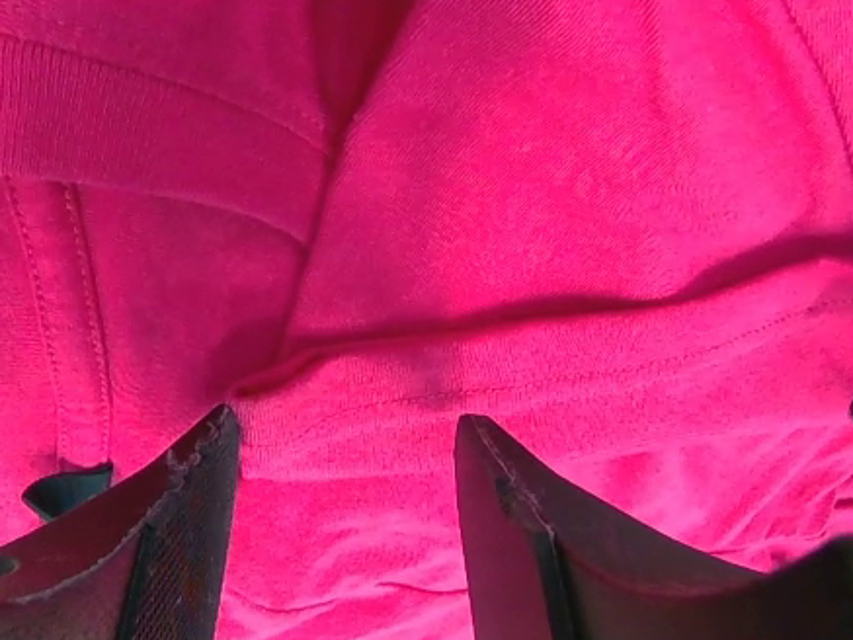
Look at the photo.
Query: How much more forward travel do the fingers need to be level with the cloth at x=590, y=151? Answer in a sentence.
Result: Moving straight along its axis, the tool tip reaches the level of the cloth at x=590, y=151 after 2.7 centimeters.
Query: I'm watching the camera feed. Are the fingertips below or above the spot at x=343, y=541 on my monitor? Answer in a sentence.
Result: In the image, the fingertips are above the spot at x=343, y=541.
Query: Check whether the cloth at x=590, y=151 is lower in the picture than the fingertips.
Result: Nope.
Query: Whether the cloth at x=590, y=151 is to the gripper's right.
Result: Yep.
